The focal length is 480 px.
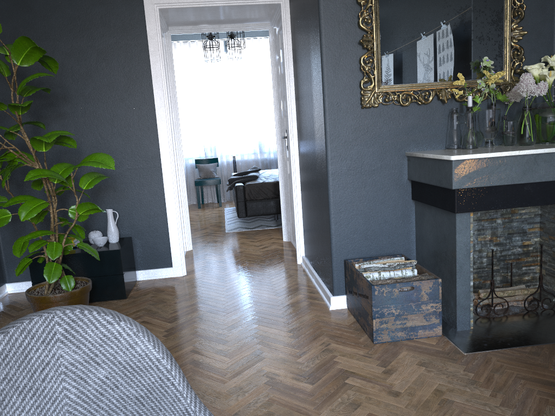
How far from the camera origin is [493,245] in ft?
10.3

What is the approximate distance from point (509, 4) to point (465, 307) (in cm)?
184

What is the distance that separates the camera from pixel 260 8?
4201mm

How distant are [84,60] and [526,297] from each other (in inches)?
140

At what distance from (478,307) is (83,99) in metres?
3.25

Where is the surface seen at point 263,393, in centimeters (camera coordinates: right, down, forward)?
(-6, 80, 216)

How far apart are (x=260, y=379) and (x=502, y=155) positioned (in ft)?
5.40

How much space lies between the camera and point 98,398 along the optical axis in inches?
39.5

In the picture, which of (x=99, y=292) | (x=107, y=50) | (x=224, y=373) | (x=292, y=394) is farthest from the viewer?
(x=107, y=50)

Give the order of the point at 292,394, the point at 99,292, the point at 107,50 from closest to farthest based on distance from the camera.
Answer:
the point at 292,394 < the point at 99,292 < the point at 107,50

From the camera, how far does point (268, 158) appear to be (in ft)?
28.0

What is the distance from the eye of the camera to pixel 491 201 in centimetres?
251

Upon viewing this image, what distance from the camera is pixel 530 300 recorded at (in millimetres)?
2926

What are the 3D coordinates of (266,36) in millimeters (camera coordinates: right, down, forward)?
(-186, -3172, 8479)

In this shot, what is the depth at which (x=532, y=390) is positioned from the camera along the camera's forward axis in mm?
2032

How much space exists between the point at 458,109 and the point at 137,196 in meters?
2.54

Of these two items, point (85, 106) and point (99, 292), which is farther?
point (85, 106)

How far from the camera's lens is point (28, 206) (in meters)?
2.68

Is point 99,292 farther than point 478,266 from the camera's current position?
Yes

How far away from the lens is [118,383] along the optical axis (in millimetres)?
1002

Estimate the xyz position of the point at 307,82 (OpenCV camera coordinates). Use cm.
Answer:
(21, -94, 337)

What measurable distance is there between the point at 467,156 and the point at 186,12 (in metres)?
2.88

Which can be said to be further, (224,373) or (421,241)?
(421,241)
